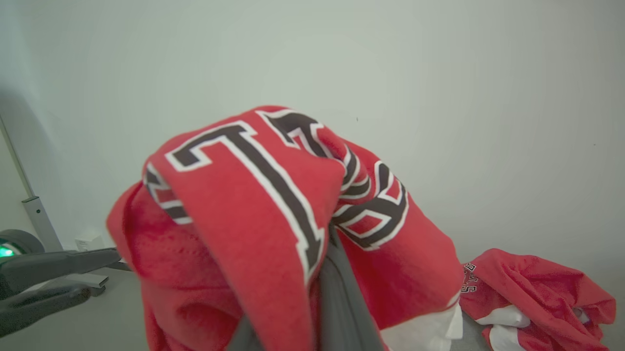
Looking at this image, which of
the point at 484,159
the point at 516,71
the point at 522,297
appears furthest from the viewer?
the point at 484,159

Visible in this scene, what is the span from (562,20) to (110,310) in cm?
148.2

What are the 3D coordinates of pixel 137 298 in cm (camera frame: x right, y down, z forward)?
(-62.9, 38.0, 84.7)

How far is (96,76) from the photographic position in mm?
682

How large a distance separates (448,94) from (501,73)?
0.377 feet

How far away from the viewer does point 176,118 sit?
2.268 ft

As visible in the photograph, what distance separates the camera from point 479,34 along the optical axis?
0.489 m

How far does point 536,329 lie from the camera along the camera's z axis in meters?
0.256

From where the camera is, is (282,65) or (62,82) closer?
(282,65)

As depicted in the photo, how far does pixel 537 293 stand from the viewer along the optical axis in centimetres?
27.2

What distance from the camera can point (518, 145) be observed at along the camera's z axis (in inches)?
21.81

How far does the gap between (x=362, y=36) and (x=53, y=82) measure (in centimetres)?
95.8

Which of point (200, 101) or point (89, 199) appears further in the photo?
point (89, 199)

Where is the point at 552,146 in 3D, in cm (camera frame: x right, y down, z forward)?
(57.9, -11.5, 53.9)

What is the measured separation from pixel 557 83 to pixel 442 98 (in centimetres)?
24.7

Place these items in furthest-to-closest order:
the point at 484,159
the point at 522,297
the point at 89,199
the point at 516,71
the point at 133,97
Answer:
the point at 89,199, the point at 133,97, the point at 484,159, the point at 516,71, the point at 522,297

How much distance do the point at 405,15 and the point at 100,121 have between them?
36.30 inches

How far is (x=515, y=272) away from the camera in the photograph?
285 mm

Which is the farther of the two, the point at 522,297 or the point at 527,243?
the point at 527,243

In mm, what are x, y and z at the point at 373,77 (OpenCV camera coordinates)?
(150, -279, 561)

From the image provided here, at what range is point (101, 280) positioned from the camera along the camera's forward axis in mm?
815

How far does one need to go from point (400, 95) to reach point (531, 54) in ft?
0.935

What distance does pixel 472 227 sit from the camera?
25.87 inches
